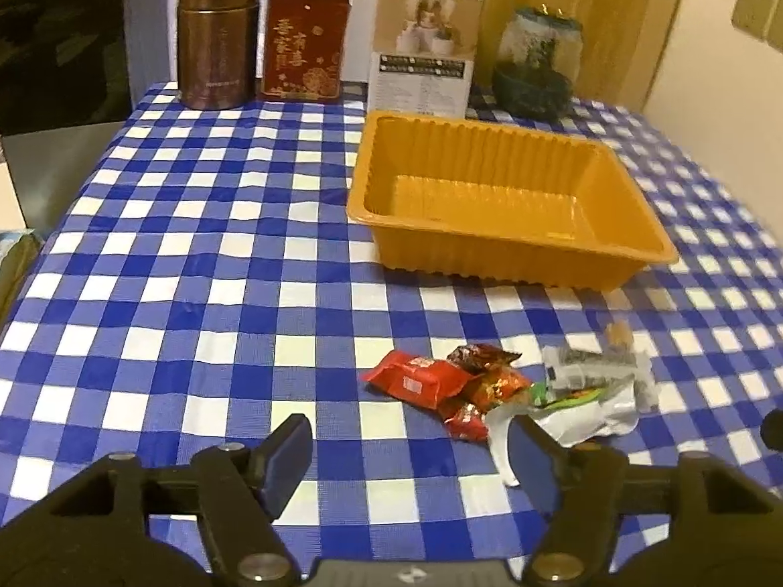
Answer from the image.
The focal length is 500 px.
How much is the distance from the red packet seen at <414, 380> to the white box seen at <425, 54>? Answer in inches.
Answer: 17.9 in
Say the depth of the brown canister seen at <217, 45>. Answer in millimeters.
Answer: 537 mm
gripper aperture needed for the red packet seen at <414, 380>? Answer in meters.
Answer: 0.031 m
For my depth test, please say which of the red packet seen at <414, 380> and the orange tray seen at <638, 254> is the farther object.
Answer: the orange tray
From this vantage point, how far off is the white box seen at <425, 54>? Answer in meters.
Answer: 0.580 m
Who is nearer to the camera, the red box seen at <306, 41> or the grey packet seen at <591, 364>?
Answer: the grey packet
